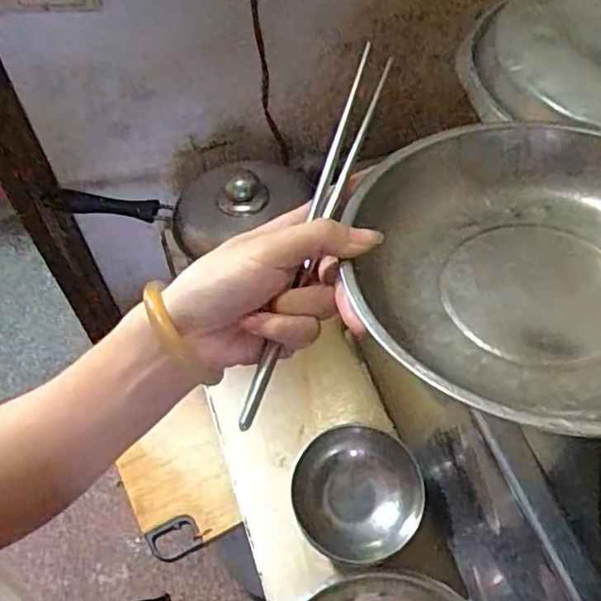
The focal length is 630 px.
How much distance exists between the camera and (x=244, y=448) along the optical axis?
643 millimetres

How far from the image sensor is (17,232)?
4.910 feet

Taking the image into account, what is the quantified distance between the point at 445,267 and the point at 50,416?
0.772 ft

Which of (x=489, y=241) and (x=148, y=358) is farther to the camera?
(x=489, y=241)

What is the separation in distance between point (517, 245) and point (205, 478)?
0.46m

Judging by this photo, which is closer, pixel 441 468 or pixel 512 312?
pixel 512 312

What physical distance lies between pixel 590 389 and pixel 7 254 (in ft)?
4.84

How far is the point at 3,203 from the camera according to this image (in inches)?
57.10

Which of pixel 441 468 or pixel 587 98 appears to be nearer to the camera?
pixel 587 98

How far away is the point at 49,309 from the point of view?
1.53m

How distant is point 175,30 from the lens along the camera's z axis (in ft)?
1.98

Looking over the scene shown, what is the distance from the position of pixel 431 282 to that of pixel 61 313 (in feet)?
4.43

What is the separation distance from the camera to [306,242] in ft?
0.98

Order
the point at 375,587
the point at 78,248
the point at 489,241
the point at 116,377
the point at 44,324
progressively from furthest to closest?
the point at 44,324, the point at 78,248, the point at 375,587, the point at 489,241, the point at 116,377

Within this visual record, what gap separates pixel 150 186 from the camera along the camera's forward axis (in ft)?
2.35

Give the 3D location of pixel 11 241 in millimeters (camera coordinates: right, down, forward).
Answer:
(-688, -141, 1501)

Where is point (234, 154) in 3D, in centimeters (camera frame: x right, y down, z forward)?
(-7.6, -16.8, 72.7)

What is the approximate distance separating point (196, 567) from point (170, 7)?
3.352ft

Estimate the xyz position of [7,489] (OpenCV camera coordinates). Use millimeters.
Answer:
(-168, 108, 361)

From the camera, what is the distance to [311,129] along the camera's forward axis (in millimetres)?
785

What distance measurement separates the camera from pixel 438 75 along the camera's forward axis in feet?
2.57

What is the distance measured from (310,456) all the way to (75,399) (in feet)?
0.86

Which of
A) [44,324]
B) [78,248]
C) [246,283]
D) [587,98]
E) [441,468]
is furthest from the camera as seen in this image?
[44,324]
